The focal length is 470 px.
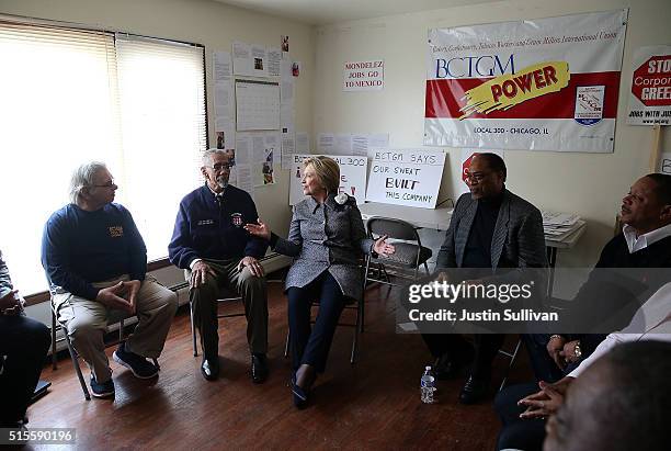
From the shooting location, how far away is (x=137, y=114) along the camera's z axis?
10.6ft

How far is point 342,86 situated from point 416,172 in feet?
3.89

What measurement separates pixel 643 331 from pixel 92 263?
8.43ft

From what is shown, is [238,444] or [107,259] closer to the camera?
[238,444]

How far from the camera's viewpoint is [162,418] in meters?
2.31

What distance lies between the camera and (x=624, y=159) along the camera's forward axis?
330 centimetres

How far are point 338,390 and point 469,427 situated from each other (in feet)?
2.34

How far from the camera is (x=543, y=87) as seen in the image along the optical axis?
11.6ft

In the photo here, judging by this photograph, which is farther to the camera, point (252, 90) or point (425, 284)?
point (252, 90)

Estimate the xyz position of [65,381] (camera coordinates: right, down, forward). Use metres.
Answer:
(-1.52, 0.88, 2.63)

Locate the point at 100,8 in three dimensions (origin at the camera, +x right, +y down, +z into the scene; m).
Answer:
(-1.46, -1.35, 2.91)

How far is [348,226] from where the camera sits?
2834 millimetres

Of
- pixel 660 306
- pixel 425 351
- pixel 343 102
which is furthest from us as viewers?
pixel 343 102

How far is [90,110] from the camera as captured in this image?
9.71 feet

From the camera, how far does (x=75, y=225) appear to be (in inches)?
98.5

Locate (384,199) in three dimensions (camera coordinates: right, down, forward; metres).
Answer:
(0.45, -0.24, 4.36)

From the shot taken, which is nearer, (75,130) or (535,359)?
(535,359)

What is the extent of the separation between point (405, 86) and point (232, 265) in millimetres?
2335

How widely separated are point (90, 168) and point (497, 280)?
2261 millimetres

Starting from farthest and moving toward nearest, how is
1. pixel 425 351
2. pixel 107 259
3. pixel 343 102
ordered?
pixel 343 102
pixel 425 351
pixel 107 259

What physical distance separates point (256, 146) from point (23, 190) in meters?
1.91

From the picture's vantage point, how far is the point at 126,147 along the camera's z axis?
321cm

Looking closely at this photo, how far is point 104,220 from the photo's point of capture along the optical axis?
8.58 ft
